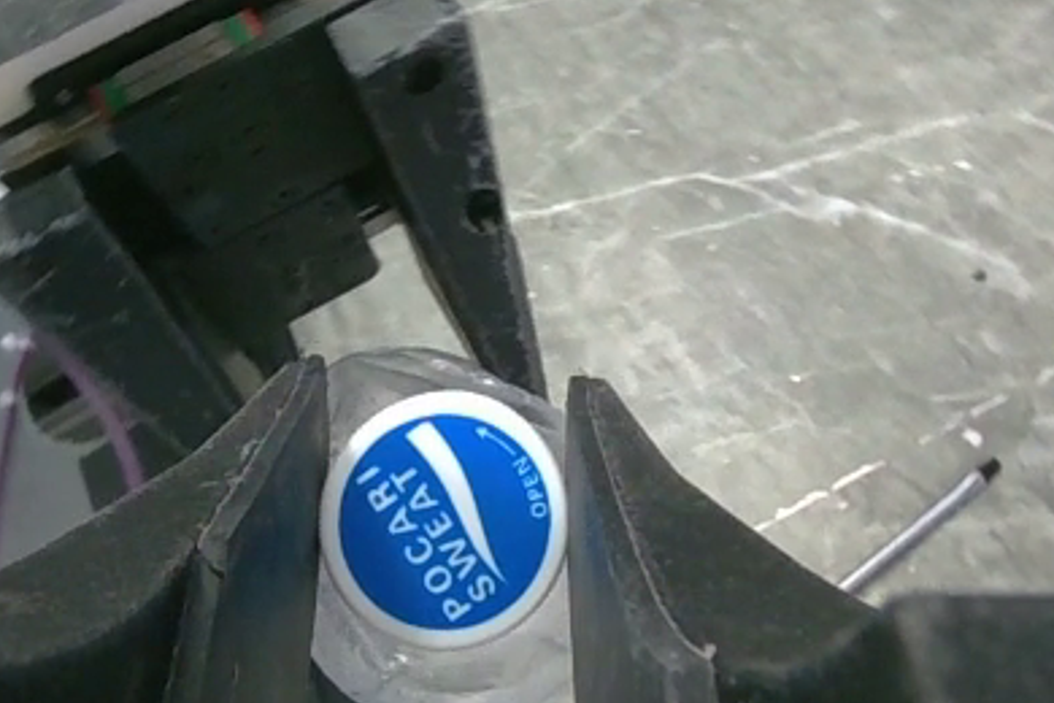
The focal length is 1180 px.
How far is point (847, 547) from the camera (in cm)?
48.4
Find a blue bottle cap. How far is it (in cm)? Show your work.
Pixel: (444, 534)
Endpoints: (444, 390), (444, 647)
Size in the image = 647 - 390 = 257 px
Physical size ≈ 2.9 cm
Depth = focal length * physical size / size in the image = 1180 * 2.9 / 257 = 13.3 cm
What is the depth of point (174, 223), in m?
0.22
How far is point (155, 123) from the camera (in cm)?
19.8
